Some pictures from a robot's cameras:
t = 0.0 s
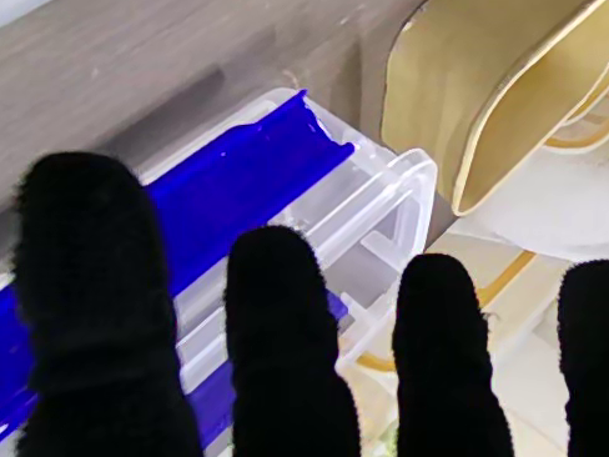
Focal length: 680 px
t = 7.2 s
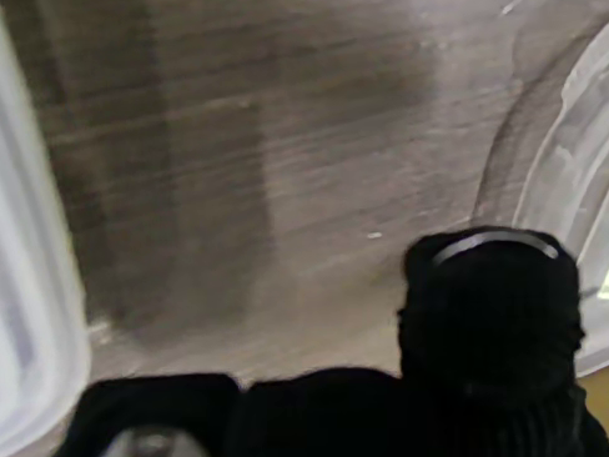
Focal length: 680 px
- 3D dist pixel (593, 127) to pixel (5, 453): 120mm.
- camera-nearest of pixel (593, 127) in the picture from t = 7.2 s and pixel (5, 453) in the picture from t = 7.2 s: Pixel (5, 453) in the picture from t = 7.2 s.
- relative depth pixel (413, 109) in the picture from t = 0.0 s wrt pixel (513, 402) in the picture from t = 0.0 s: -167mm.
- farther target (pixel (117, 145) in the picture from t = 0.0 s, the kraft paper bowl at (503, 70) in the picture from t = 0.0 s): The kraft paper bowl at (503, 70) in the picture from t = 0.0 s.
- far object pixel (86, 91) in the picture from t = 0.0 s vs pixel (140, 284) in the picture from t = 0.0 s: Pixel (86, 91) in the picture from t = 0.0 s.
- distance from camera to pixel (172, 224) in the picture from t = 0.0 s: 215mm.
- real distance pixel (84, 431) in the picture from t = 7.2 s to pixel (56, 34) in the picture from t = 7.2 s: 46mm.
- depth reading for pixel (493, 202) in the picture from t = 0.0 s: 606mm.
